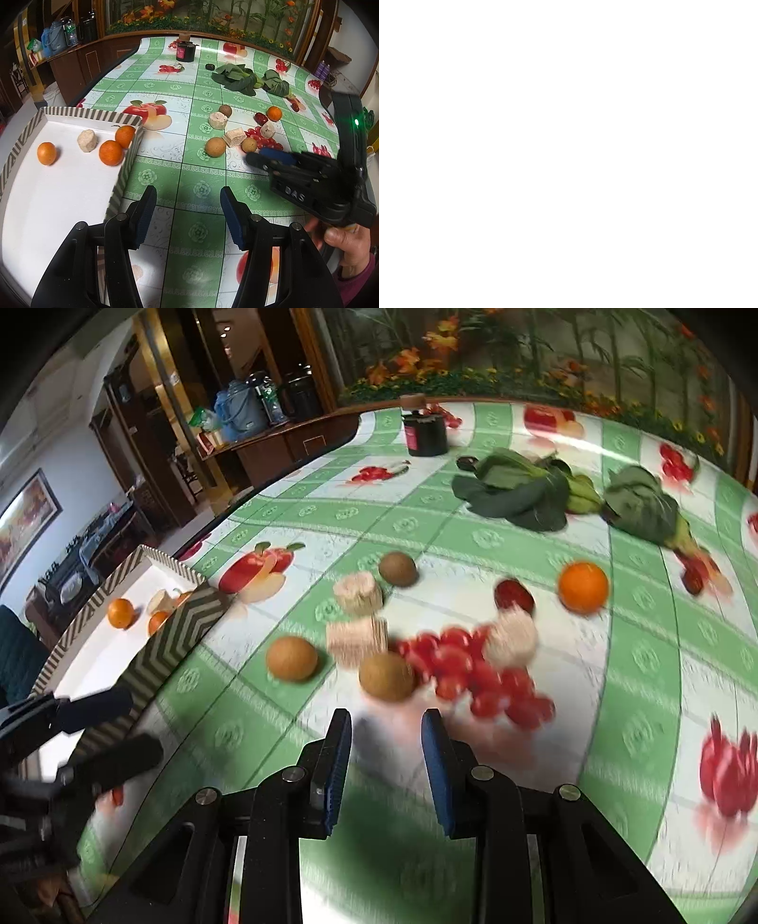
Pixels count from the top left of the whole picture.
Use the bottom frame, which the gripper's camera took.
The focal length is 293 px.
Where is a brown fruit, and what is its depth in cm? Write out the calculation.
Pixel: (387, 676)
Edges: (365, 658), (410, 697)
Apparent size = √((410 − 365)² + (697 − 658)²) = 60 px
Real size ≈ 2.8 cm
Distance = focal length × real size ÷ apparent size = 293 × 2.8 ÷ 60 = 13.7 cm
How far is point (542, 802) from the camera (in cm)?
6.3
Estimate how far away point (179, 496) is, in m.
2.673
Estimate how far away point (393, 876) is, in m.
0.092
